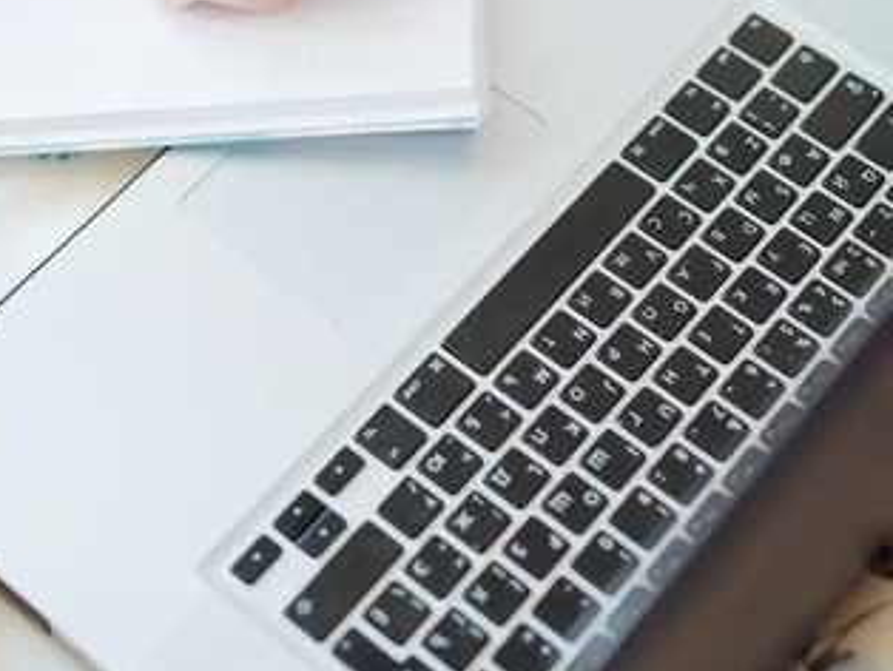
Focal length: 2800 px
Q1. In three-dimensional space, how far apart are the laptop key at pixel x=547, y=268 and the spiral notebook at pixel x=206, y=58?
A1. A string stretched from the laptop key at pixel x=547, y=268 to the spiral notebook at pixel x=206, y=58 would measure 13.2 cm.

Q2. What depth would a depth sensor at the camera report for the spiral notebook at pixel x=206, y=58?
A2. The range from the camera to the spiral notebook at pixel x=206, y=58 is 90.0 cm.

